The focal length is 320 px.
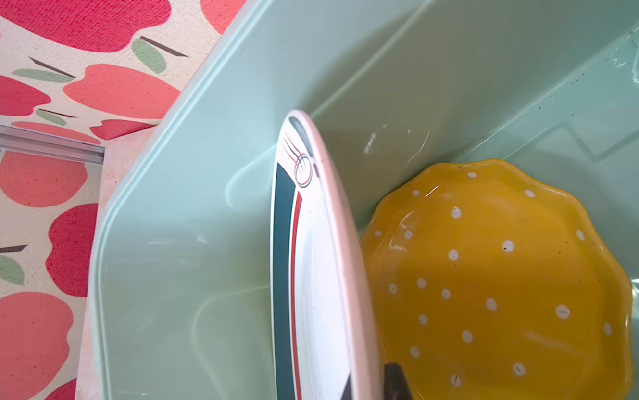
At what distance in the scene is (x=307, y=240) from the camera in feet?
0.47

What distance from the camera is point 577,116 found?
19.8 centimetres

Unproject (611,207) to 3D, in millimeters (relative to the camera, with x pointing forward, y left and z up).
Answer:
(181, -190, -5)

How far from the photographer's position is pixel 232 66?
13.2cm

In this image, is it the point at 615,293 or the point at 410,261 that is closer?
the point at 615,293

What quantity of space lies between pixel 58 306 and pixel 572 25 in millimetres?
937

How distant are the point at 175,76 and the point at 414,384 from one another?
17.26 inches

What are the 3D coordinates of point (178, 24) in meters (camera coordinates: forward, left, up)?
(0.353, 0.138, 0.165)

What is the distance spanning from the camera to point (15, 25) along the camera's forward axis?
38.7 centimetres

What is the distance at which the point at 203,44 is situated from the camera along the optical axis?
14.89 inches

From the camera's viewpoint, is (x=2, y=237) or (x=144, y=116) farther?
(x=2, y=237)

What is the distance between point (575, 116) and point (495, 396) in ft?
0.59

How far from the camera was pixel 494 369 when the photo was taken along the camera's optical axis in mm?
167

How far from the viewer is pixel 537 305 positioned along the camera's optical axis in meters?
0.16

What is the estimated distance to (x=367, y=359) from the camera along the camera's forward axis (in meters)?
0.07

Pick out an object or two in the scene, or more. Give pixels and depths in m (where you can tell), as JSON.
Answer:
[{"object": "green-rimmed white plate", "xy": [322, 297]}, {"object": "yellow dotted plate", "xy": [497, 313], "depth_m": 0.172}, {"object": "plastic bin", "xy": [457, 48], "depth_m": 0.149}]

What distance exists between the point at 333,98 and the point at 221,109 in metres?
0.05

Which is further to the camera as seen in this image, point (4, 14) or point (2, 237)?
point (2, 237)
